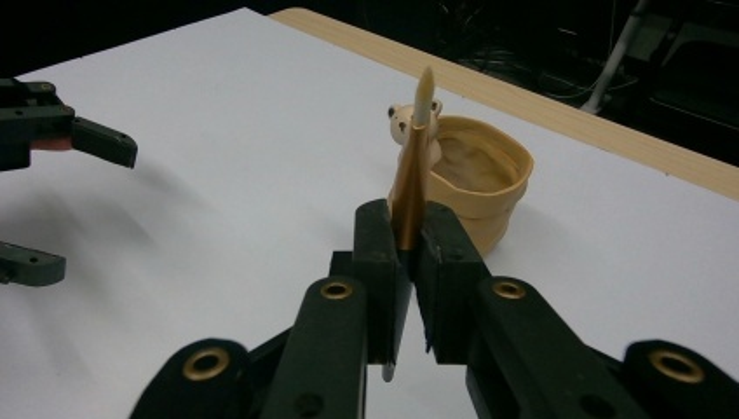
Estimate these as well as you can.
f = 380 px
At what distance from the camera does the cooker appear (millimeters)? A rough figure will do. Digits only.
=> Cooker not visible
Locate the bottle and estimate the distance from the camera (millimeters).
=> Not in frame
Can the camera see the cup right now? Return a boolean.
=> True
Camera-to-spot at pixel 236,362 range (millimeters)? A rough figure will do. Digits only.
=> 54
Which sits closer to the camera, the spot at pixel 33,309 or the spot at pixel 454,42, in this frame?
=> spot at pixel 33,309
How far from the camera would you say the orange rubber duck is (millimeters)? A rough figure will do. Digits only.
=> Not visible
